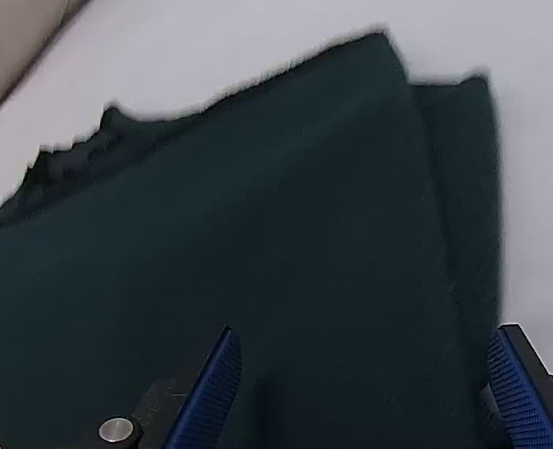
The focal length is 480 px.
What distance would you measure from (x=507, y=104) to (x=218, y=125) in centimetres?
14.9

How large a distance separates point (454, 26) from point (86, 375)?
0.870ft

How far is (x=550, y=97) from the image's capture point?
18.7 centimetres

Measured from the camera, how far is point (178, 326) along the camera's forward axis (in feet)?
0.610

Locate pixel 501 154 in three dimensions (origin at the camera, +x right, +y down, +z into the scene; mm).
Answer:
(91, -29, 179)

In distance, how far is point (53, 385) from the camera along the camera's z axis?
0.204 metres

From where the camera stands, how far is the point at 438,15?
258 mm

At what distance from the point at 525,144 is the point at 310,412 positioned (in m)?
0.136

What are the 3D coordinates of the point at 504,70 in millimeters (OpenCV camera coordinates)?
(110, -77, 208)

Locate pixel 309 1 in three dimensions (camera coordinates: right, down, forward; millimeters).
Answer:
(20, -169, 336)

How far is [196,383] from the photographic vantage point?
9.6 cm

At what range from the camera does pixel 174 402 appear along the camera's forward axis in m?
0.090

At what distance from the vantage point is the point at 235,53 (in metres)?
0.332

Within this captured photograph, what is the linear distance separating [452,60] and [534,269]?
0.132 meters

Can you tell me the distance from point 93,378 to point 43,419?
40mm

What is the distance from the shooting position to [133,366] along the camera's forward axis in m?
0.186

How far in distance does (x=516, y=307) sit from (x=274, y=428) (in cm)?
8.8

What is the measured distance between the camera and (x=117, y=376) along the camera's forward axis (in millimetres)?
187
